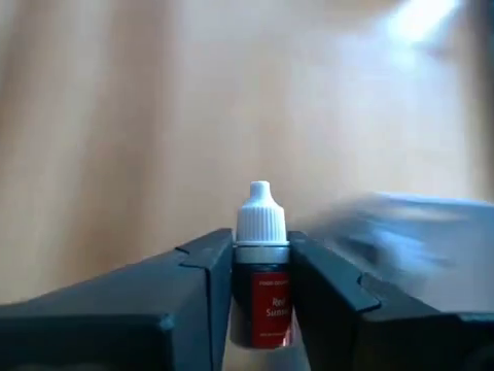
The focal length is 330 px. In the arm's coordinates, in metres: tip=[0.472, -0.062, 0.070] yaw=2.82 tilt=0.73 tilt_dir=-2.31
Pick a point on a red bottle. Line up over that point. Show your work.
Red bottle: at (262, 299)
Going straight down, the gripper lands at: (204, 257)
Offset right in the image ≈ -0.008 m (measured in the arm's xy plane; from this camera angle, the point appears right of the landing spot)
Offset up in the image ≈ -0.017 m
Image right, in the arm's axes = (cos(yaw), sin(yaw)) = (cos(2.82), sin(2.82)) = (-0.949, 0.316)
Image up, in the arm's axes = (-sin(yaw), cos(yaw)) = (-0.316, -0.949)
Move = offset right × image right + offset up × image up = -0.008 × (-0.949, 0.316) + (-0.017) × (-0.316, -0.949) = (0.013, 0.014) m
Goal = tip + move = (0.472, -0.062) + (0.013, 0.014) = (0.485, -0.048) m
Distance to move = √(0.013² + 0.014²) = 0.019 m
Lined up to begin with (within 0.02 m)? 0.019 < 0.02, so yes
